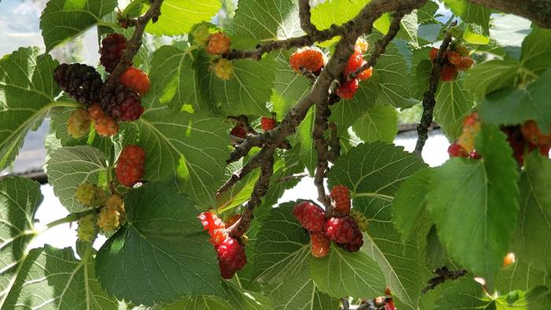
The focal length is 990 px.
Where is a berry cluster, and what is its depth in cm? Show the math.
Pixel: (102, 93)
Opposite edges: (81, 137), (125, 38)
Size in pixels = √((125 - 81)² + (137 - 38)²) = 108 px
Actual size ≈ 5.0 cm
Distance = focal length × actual size / size in pixels = 990 × 5.0 / 108 = 45.8 cm
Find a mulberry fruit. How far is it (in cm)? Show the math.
Pixel: (79, 82)
Opposite edges: (55, 68), (98, 94)
Size in pixels = √((98 - 55)² + (94 - 68)²) = 50 px
Actual size ≈ 2.3 cm
Distance = focal length × actual size / size in pixels = 990 × 2.3 / 50 = 45.5 cm
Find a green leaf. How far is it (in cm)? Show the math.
Pixel: (374, 204)
Opposite edges: (364, 144), (410, 306)
Size in pixels = √((410 - 364)² + (306 - 144)²) = 168 px
Actual size ≈ 8.6 cm
Distance = focal length × actual size / size in pixels = 990 × 8.6 / 168 = 50.7 cm
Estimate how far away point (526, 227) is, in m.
0.35
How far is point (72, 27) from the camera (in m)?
0.46
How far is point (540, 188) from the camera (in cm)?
34.1
